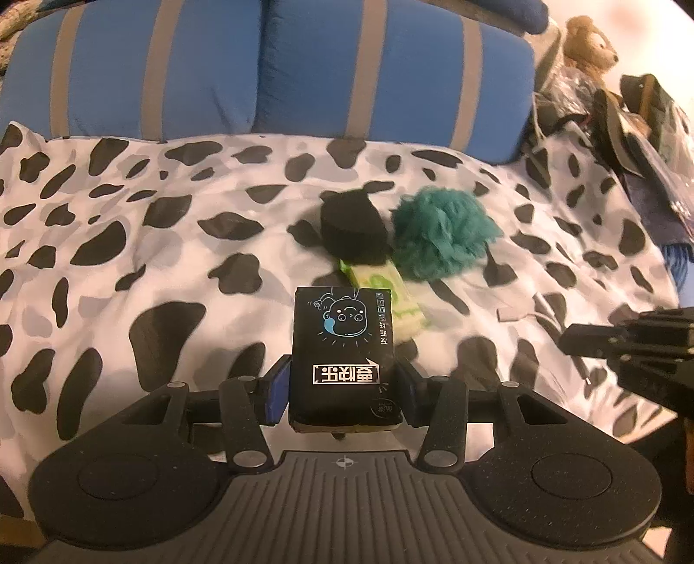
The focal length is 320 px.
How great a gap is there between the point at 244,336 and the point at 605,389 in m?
0.46

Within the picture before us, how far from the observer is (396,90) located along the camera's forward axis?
1.695ft

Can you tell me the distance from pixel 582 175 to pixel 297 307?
27.68 inches

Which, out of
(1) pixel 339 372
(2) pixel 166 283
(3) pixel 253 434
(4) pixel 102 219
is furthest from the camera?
(4) pixel 102 219

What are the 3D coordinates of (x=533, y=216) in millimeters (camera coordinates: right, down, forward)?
(356, -138, 522)

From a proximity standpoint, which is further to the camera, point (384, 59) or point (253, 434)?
point (384, 59)

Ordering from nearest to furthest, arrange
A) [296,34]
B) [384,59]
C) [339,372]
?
[339,372] → [296,34] → [384,59]

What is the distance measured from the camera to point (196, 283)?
0.31 m

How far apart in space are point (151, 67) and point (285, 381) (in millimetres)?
588

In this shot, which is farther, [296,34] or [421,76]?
[421,76]

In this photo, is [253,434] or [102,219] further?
[102,219]

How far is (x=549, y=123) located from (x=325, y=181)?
55.1 centimetres

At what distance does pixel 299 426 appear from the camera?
0.419ft

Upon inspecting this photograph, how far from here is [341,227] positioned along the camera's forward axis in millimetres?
338

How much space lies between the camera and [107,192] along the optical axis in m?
0.40

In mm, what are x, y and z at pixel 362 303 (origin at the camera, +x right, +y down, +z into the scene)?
(9, 7, 156)

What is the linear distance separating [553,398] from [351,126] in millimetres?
552

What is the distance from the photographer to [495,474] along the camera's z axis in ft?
0.17

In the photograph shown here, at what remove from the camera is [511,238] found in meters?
0.46

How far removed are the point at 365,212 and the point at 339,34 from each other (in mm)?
377

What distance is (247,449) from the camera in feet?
0.21

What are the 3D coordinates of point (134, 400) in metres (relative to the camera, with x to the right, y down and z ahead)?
(-0.178, 0.094, 0.219)

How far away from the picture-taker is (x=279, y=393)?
116 mm
